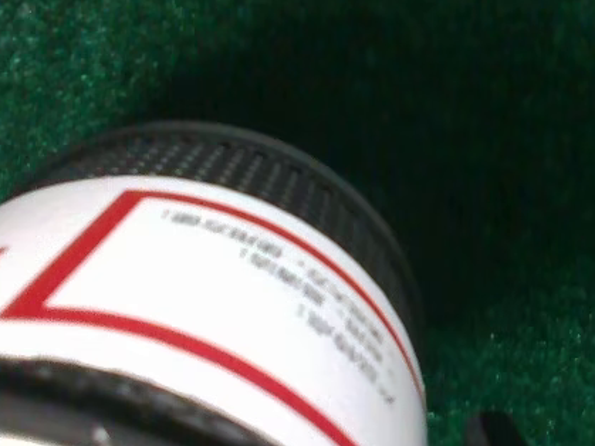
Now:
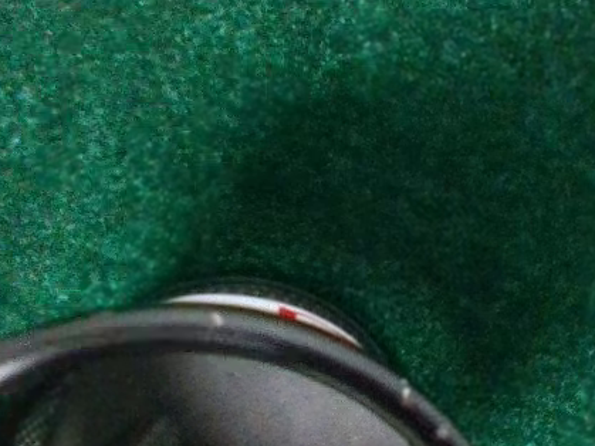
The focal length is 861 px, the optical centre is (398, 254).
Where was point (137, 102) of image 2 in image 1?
[141, 20]
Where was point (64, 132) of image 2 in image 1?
[66, 53]
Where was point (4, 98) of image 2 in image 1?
[3, 16]
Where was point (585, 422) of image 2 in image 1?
out of view
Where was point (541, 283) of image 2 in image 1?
[568, 211]
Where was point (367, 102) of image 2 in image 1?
[383, 19]
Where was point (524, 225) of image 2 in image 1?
[550, 149]
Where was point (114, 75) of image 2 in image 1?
out of view
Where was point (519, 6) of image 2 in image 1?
out of view
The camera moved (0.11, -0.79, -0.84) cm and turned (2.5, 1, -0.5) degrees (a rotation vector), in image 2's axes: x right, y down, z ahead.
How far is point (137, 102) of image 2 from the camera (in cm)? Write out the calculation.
Match in image 1: (141, 20)
Lens distortion: small
Without the rotation = (141, 20) rotated by (-2.5, -1, 0.5) degrees = (129, 56)
Disparity in y = 56 - 102 = -46 px
Pixels from centre = 56 - 254 = -198 px
Depth = (focal length * move down - pixels from centre * move ahead) / disparity = (861 * (-0.79) - (-198) * (-0.84)) / (-46) = (-680.19 - 166.32) / (-46) = -846.51 / (-46) = 18.4 cm
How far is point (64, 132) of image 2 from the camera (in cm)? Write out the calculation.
Match in image 1: (66, 53)
Lens distortion: small
Without the rotation = (66, 53) rotated by (-2.5, -1, 0.5) degrees = (53, 88)
Disparity in y = 88 - 132 = -44 px
Pixels from centre = 88 - 254 = -166 px
Depth = (focal length * move down - pixels from centre * move ahead) / disparity = (861 * (-0.79) - (-166) * (-0.84)) / (-44) = (-680.19 - 139.44) / (-44) = -819.63 / (-44) = 18.6 cm
